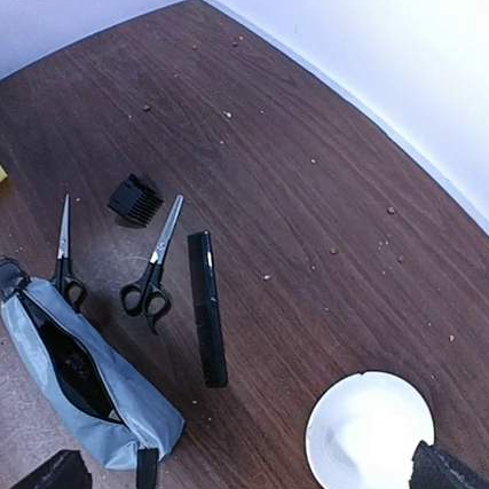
Which one is more distant from the lens: the round white bowl or the small black attachment?
=> small black attachment
Do you know how wide the small black attachment is in centimetres? Roughly is fine. Just the number.
=> 6
Roughly how far is the slim black comb seen at [206, 307] from the round white bowl seen at [370, 436] in the actual scene in centimetres? Roughly is fine. Just the number.
=> 21
